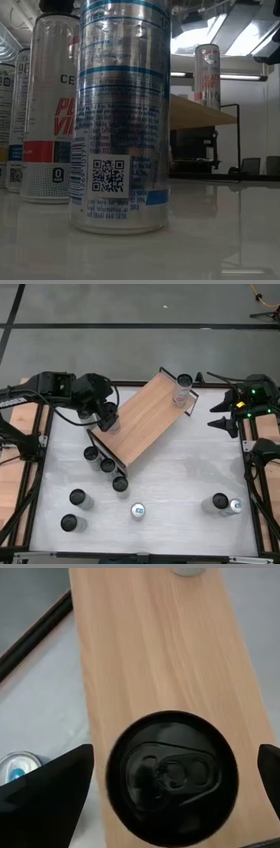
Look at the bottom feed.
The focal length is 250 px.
Operator: Work out how far pixel (183,696) is from the camera's viewpoint.
[A] 27.7 cm
[B] 46.1 cm
Robot: [A] 27.7 cm
Operator: How far is pixel (186,664) from me, looking through this camera?
[A] 28.8 cm
[B] 17.2 cm
Robot: [A] 28.8 cm
Operator: Straight-line distance, pixel (155,664) to pixel (230,615)?
[A] 30.1 cm
[B] 12.0 cm
[C] 19.0 cm
[D] 7.5 cm
Robot: [B] 12.0 cm
